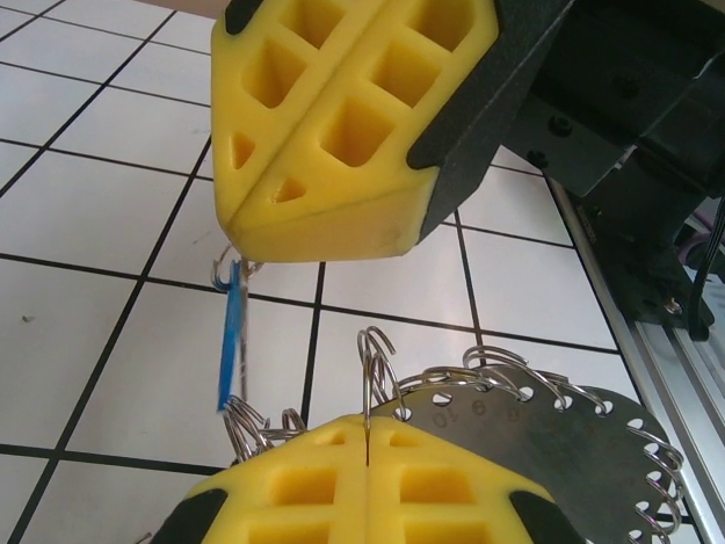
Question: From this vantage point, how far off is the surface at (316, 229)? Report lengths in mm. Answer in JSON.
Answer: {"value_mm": 84}

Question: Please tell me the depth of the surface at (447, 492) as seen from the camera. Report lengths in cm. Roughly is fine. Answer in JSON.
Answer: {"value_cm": 7}

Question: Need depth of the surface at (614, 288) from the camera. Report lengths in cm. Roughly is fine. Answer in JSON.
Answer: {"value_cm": 34}

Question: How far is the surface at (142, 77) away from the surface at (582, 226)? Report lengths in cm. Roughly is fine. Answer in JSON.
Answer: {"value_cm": 41}

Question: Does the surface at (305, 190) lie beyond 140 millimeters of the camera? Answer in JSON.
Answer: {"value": false}

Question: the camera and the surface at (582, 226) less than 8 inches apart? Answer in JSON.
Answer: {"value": false}

